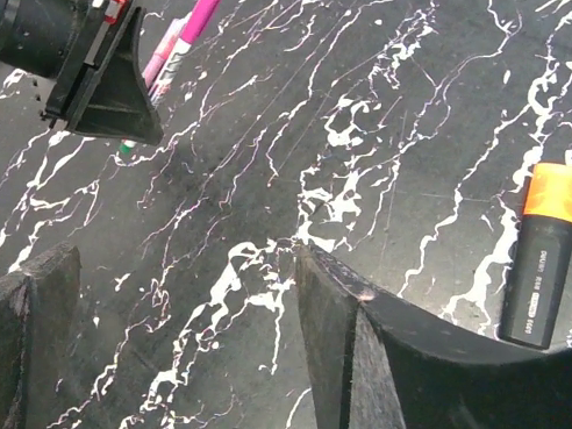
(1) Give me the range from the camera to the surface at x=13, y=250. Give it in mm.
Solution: Approximately 406 millimeters.
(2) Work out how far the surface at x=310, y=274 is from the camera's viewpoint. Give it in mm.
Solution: The camera is 129 millimeters from the surface at x=310, y=274.
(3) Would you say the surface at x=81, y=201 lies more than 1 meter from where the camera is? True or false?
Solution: False.
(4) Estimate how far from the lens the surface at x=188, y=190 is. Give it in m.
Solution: Somewhere near 0.387 meters.
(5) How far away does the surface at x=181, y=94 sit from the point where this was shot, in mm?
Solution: Looks like 420 millimeters.
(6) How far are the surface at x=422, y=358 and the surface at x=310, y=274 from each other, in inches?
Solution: Roughly 2.5 inches.
